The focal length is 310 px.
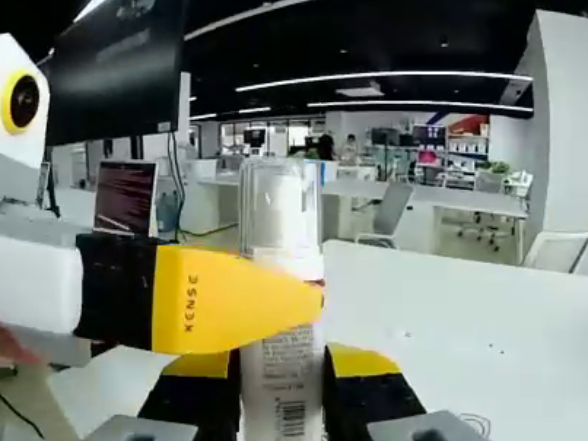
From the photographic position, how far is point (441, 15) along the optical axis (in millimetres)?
2574

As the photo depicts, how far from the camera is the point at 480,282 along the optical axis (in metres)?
0.84

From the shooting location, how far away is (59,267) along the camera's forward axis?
54mm

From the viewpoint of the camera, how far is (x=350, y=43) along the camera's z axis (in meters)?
3.67

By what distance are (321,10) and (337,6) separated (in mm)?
211

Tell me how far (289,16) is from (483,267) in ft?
11.09

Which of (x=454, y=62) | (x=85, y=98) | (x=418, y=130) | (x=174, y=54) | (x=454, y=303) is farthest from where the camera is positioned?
(x=418, y=130)

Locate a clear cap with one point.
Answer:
(280, 208)

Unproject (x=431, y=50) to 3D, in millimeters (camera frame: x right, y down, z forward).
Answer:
(1949, -2355, 3521)

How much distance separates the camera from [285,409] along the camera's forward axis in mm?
89

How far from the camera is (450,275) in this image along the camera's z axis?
91.5cm

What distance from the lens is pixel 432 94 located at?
5135 millimetres

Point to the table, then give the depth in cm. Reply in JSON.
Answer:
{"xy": [520, 364], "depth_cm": 44.7}

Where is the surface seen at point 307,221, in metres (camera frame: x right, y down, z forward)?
(0.004, 0.000, 0.101)

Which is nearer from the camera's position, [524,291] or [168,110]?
[168,110]

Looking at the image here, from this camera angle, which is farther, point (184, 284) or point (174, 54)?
point (174, 54)

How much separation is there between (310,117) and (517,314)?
5185mm

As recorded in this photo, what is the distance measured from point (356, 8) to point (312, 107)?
262.9 cm

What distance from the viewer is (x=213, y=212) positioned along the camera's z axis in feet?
12.89
